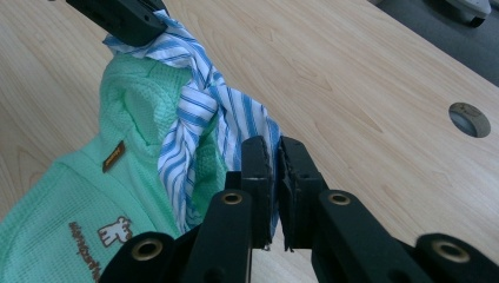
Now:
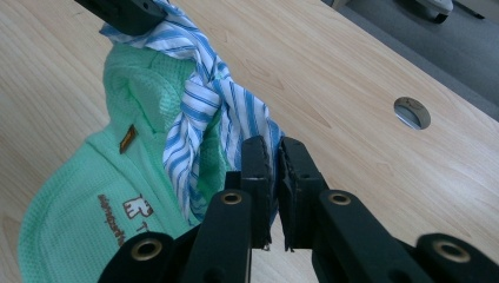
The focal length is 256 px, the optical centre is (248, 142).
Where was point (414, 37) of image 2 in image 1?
[447, 41]
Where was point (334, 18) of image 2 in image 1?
[381, 18]
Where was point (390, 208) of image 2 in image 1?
[450, 220]
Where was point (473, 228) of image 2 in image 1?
out of view
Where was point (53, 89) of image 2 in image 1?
hidden
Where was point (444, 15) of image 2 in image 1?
[480, 19]
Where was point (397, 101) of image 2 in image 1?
[451, 107]
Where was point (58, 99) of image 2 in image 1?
hidden
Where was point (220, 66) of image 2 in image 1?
moved
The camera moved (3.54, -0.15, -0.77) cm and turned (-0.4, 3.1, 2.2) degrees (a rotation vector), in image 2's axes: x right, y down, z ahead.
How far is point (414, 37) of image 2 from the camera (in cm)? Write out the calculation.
Match in image 1: (447, 41)
Lens distortion: small
Corrected for the turn = (447, 41) rotated by (0.4, -3.1, -2.2) degrees = (422, 36)
Parallax in x = 422 - 414 = 8 px, too small to triangulate
Depth: about 121.7 cm
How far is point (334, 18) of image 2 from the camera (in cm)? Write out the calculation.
Match in image 1: (381, 18)
Lens distortion: small
Corrected for the turn = (381, 18) rotated by (0.4, -3.1, -2.2) degrees = (360, 14)
Parallax in x = 360 - 334 = 26 px
Pixels from centre = 360 - 248 = 112 px
Depth = (focal length * move right - pixels from centre * move ahead) / parallax = (256 * 3.54 - 112 * (-0.77)) / 26 = (906.24 - (-86.24)) / 26 = 992.48 / 26 = 38.2 cm
